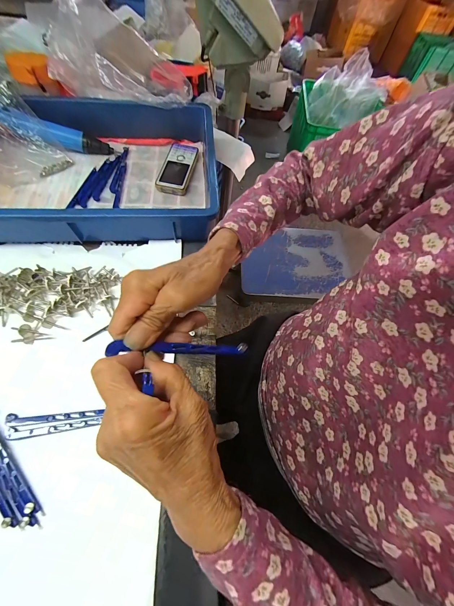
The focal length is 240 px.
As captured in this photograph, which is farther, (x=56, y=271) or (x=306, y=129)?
(x=306, y=129)

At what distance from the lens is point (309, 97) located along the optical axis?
1617 mm

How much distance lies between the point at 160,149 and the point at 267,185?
0.37 meters

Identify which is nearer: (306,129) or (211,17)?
(211,17)

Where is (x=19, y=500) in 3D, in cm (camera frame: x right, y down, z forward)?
(-20.0, 19.0, 23.4)

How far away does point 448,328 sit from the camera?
15.1 centimetres

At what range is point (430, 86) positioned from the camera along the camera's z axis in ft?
4.67

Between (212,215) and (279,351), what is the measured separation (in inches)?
8.23

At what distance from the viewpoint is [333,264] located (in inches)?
44.50

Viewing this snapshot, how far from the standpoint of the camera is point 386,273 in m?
0.18

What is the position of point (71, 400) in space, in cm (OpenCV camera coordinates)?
(-18.2, 11.4, 28.5)

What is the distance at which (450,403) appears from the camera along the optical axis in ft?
0.46

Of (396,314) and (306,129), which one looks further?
(306,129)

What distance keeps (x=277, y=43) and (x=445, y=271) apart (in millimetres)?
561

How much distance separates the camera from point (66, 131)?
1.496 ft

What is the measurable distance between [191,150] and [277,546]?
1.913 feet

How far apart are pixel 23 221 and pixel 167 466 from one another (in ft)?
1.26

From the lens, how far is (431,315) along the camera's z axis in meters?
0.16

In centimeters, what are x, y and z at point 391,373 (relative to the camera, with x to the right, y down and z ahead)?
(12.7, 5.4, 18.8)

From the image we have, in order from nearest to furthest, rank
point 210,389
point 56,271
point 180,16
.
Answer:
point 210,389 < point 56,271 < point 180,16

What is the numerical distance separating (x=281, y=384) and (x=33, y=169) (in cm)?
56.6

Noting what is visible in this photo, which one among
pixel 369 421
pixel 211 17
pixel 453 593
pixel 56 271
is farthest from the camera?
pixel 211 17

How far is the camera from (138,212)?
0.34 meters
